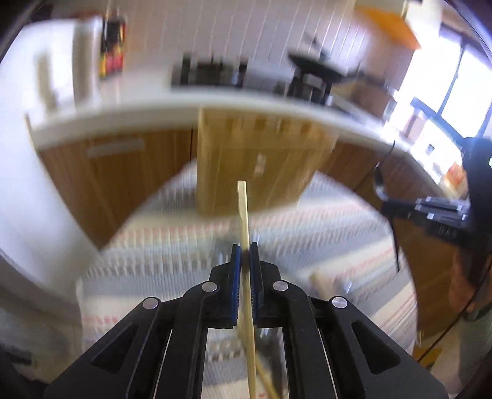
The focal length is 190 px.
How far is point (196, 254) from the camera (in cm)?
24.7
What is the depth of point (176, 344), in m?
0.043
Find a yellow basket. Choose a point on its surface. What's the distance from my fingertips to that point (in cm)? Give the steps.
Where the fingertips would meet: at (245, 252), depth ≈ 13.1 cm
Yellow basket: at (275, 153), depth ≈ 19.5 cm
Forward = object depth − fingertip depth = 19.5 − 13.1 = 6.4 cm
Right of the fingertips ≈ 3.2 cm
Down from the fingertips ≈ -8.9 cm
Total distance = √(forward² + right² + down²) = √(6.4² + 3.2² + (-8.9)²) = 11.4 cm
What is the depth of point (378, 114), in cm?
86.1
